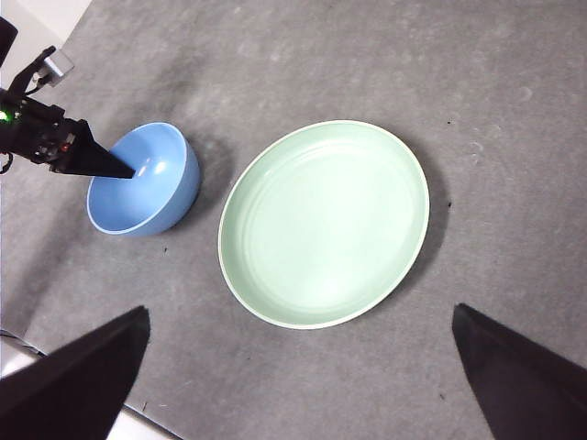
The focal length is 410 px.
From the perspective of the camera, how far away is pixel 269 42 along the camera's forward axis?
533 millimetres

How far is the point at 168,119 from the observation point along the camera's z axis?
0.558m

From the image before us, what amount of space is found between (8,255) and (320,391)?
1.649ft

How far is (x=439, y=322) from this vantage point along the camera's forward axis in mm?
311

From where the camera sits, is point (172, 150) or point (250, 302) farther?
point (172, 150)

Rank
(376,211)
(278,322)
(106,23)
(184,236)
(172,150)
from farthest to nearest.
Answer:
1. (106,23)
2. (172,150)
3. (184,236)
4. (376,211)
5. (278,322)

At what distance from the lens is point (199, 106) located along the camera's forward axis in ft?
1.773

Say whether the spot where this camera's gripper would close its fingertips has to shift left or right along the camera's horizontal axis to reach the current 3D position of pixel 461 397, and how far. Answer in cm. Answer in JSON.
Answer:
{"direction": "right", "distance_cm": 11.0}

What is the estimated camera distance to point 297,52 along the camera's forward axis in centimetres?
50.2

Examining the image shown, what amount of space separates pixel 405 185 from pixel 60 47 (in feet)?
2.560

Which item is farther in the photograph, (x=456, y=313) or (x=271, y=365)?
(x=271, y=365)

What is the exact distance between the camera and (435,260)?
0.331 metres

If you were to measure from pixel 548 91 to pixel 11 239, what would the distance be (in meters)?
0.684

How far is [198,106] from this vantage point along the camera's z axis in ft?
1.776

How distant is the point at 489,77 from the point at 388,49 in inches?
4.48

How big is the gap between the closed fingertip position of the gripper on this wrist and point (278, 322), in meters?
0.226

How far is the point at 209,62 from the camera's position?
0.570 m

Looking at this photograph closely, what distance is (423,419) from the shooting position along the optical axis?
290mm

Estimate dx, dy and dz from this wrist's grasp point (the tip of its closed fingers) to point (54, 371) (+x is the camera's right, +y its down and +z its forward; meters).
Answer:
(-0.051, 0.002, -0.039)

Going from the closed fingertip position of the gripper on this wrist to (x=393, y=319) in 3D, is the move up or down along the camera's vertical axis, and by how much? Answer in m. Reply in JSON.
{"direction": "down", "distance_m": 0.050}

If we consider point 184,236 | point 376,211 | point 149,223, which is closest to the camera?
point 376,211

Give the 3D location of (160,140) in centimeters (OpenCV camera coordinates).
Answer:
(-16.8, -9.3, 49.4)

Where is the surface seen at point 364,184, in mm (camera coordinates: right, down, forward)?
(59, -32, 382)

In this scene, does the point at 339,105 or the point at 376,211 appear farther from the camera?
the point at 339,105

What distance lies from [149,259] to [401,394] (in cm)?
30.3

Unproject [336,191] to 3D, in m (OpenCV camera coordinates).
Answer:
(0.034, -0.026, 0.392)

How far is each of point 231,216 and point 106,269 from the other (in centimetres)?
18.6
